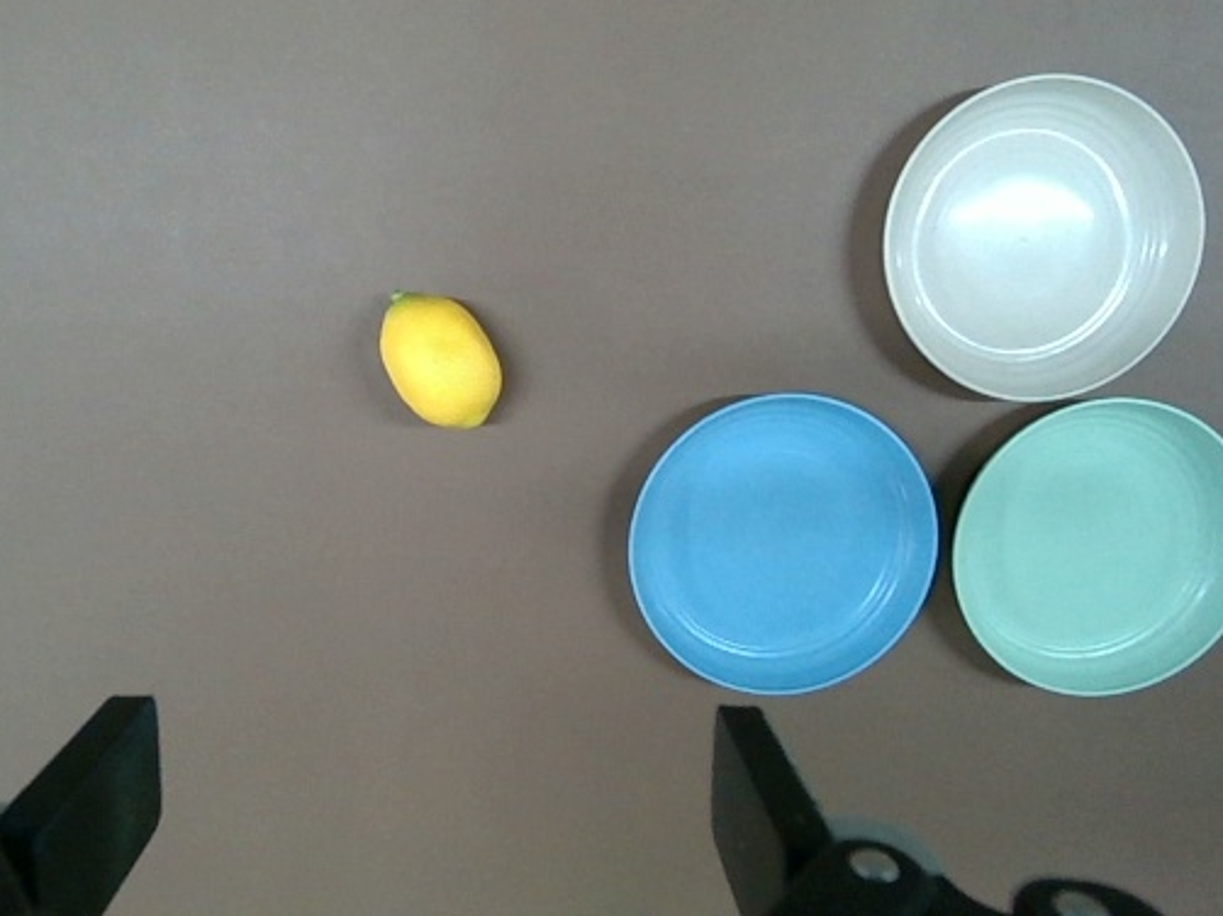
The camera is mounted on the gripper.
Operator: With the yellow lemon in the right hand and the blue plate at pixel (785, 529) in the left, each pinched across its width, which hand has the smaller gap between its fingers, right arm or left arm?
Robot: right arm
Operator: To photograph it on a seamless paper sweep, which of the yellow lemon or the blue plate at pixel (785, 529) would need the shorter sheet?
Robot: the yellow lemon
